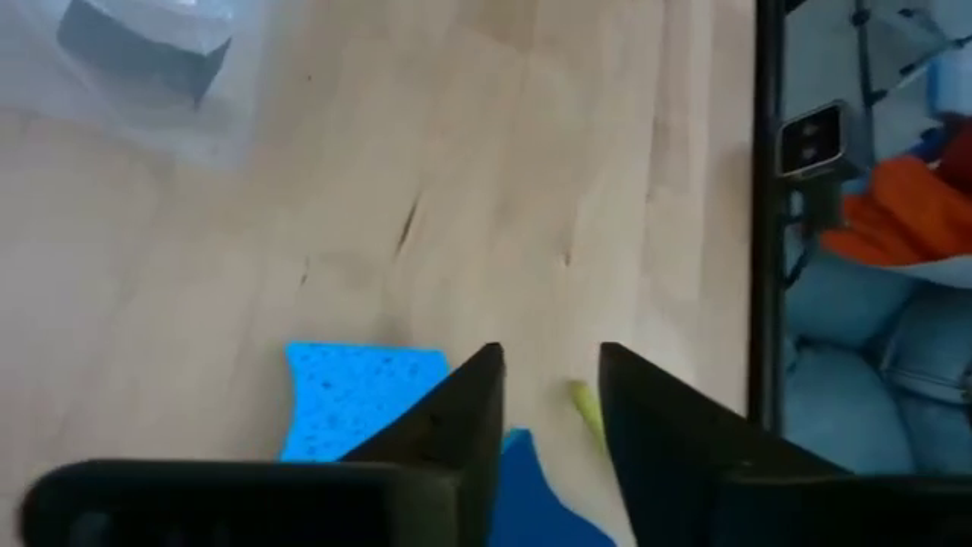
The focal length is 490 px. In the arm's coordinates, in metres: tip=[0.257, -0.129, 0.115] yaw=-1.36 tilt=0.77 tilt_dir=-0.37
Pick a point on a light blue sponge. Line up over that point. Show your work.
Light blue sponge: pixel (357, 398)
Going straight down, the gripper lands at: (382, 391)
Gap right in the picture ≈ -0.014 m
Gap up in the picture ≈ -0.004 m
Picture right, in the arm's axes = (cos(yaw), sin(yaw)) = (cos(-1.36), sin(-1.36)) = (0.209, -0.978)
Picture up, in the arm's axes = (-sin(yaw), cos(yaw)) = (0.978, 0.209)
Move = gap right · picture right + gap up · picture up = -0.014 · (0.209, -0.978) + (-0.004) · (0.978, 0.209) = (-0.007, 0.013) m
New position = tip + move = (0.257, -0.129) + (-0.007, 0.013) = (0.250, -0.116) m
Distance to move = √((-0.007)² + 0.013²) = 0.015 m
Lined up before moving (within 0.02 m)? 0.015 < 0.02, so yes
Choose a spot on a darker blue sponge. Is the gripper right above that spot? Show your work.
Darker blue sponge: pixel (530, 494)
Going straight down, the gripper lands at: (382, 391)
Gap right in the picture ≈ 0.070 m
Gap up in the picture ≈ -0.047 m
Picture right, in the arm's axes = (cos(yaw), sin(yaw)) = (cos(-1.36), sin(-1.36)) = (0.209, -0.978)
Picture up, in the arm's axes = (-sin(yaw), cos(yaw)) = (0.978, 0.209)
Move = gap right · picture right + gap up · picture up = 0.070 · (0.209, -0.978) + (-0.047) · (0.978, 0.209) = (-0.031, -0.078) m
New position = tip + move = (0.257, -0.129) + (-0.031, -0.078) = (0.226, -0.207) m
Distance to move = √((-0.031)² + (-0.078)²) = 0.084 m
Lined up (within 0.02 m)? 0.084 ≥ 0.02, so no
